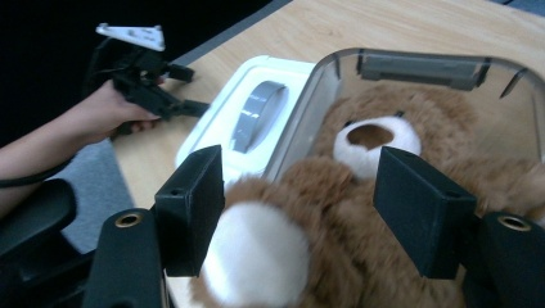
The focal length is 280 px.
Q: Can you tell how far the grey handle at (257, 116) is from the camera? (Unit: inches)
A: Approx. 13.8 in
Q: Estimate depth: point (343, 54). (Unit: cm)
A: Approx. 25.1 cm
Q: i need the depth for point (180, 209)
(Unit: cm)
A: Approx. 7.0 cm
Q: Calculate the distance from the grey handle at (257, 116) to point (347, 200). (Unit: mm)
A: Approx. 194 mm
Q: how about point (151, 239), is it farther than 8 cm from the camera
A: No
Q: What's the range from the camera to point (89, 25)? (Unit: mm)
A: Approx. 1115 mm
